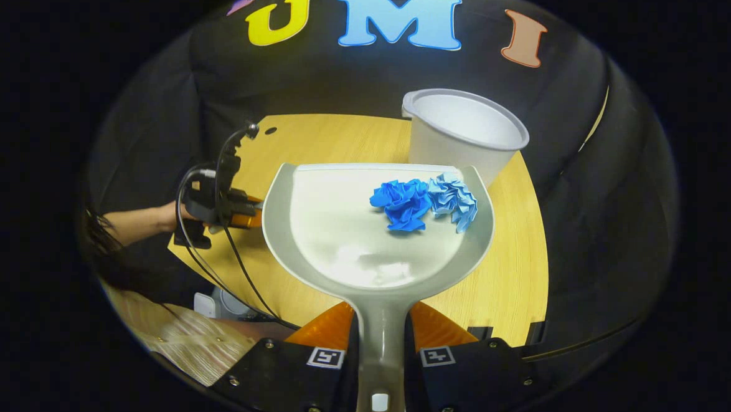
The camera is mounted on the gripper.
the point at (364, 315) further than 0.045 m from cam Yes.
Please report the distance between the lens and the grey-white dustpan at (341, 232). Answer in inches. ~6.6 in.
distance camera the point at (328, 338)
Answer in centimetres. ~7.4 cm.
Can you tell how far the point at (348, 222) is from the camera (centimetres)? ~17.1 cm.
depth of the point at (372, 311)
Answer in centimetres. ~10.0 cm.
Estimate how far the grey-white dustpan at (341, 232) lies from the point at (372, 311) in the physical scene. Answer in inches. ~3.4 in.
